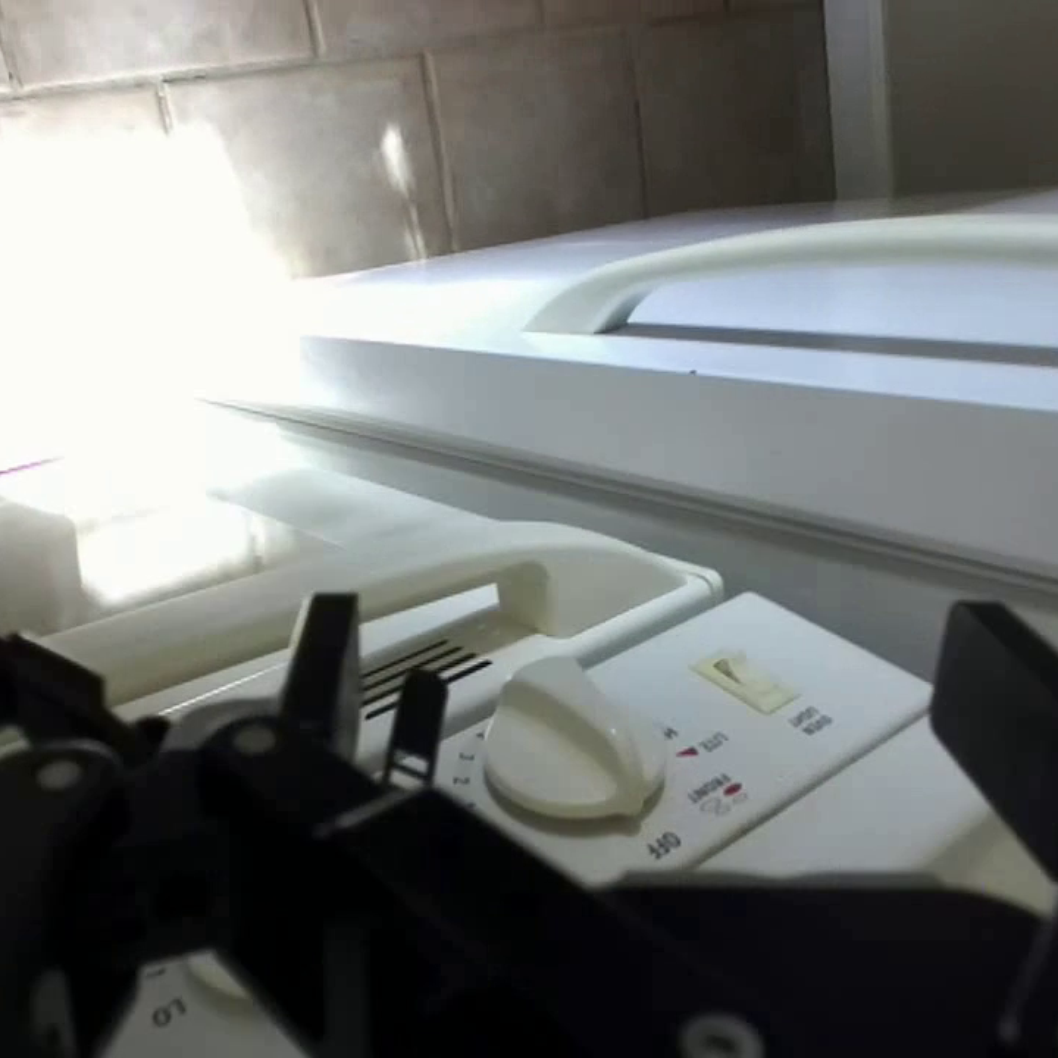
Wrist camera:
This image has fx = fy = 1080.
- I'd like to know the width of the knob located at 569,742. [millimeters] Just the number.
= 36
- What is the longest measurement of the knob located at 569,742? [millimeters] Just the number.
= 51
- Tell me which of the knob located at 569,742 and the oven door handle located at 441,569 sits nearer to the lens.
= knob
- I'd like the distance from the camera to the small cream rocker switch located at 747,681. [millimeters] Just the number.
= 340
